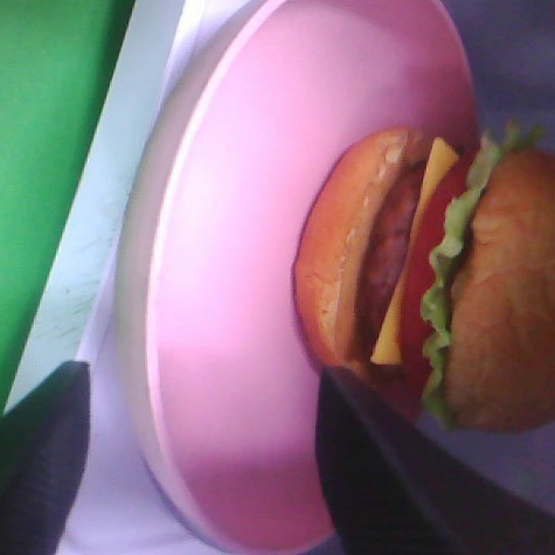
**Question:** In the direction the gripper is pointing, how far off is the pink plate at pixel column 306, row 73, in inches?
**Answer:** About 4.8 inches, forward only.

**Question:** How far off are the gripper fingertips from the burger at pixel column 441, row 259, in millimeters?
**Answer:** It measures 111 millimeters.

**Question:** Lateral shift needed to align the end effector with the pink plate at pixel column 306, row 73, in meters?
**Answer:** Looks like 0.037 meters right.

